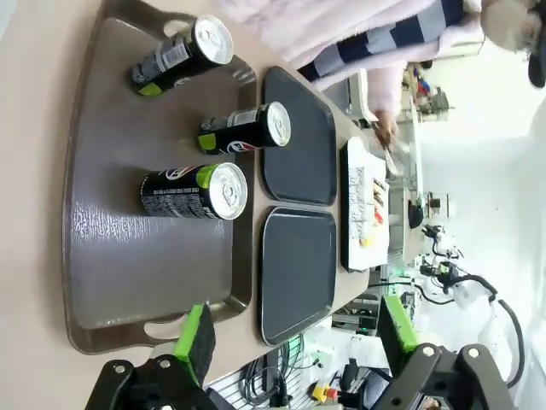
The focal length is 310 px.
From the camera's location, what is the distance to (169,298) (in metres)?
0.36

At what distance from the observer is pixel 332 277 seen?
2.686ft

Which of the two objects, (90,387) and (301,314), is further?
(301,314)

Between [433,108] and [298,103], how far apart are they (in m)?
3.45

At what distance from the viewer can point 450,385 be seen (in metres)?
0.08

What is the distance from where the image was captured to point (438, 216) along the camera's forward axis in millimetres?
2887

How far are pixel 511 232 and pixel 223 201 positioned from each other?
407.3cm

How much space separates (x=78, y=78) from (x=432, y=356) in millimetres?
352

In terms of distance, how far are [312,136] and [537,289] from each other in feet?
12.72

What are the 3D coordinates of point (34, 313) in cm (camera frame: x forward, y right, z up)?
(21.4, -22.8, -8.7)

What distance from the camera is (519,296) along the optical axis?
2.94 metres

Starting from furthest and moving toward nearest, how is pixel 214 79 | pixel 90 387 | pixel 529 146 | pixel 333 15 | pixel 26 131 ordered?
1. pixel 529 146
2. pixel 333 15
3. pixel 214 79
4. pixel 90 387
5. pixel 26 131

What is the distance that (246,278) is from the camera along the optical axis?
1.535 ft

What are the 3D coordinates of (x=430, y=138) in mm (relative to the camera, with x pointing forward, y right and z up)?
(3552, 1947, 1050)

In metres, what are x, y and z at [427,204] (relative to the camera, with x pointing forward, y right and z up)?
(2.898, 1.518, 0.162)

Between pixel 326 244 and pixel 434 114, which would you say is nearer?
pixel 326 244

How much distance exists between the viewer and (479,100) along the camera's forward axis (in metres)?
3.10

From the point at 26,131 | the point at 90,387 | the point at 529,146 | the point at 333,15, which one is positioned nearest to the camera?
the point at 26,131

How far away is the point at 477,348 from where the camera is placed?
8.2cm

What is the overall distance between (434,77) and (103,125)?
4.19m

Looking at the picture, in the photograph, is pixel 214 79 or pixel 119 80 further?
pixel 214 79

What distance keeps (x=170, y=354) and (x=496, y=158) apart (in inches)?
164.35

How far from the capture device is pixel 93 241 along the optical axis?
0.893 ft
